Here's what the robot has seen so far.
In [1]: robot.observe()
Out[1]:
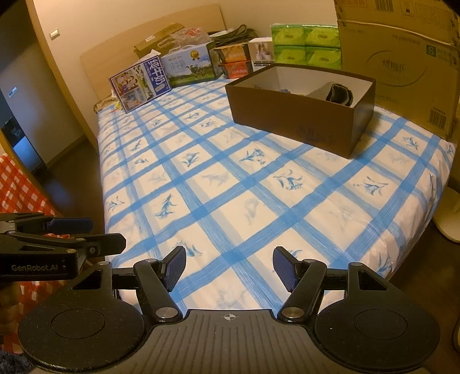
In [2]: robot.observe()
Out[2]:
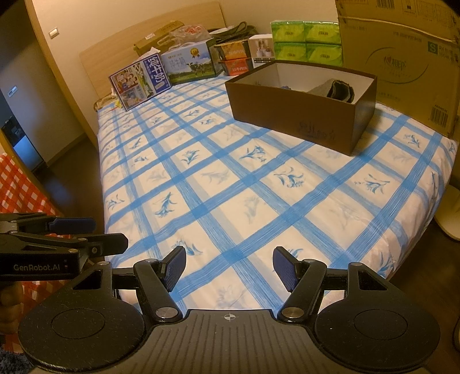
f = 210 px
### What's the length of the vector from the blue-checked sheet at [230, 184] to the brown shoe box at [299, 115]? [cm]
21.1 centimetres

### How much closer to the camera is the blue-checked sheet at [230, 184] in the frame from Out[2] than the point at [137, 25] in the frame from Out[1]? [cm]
80.4 centimetres

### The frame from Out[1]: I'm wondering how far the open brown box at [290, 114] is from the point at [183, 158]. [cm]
28.1 centimetres

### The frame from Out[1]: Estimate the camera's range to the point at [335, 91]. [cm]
39.2 centimetres

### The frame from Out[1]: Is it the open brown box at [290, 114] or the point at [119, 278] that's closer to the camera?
the point at [119, 278]

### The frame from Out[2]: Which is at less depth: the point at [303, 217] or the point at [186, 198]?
the point at [303, 217]

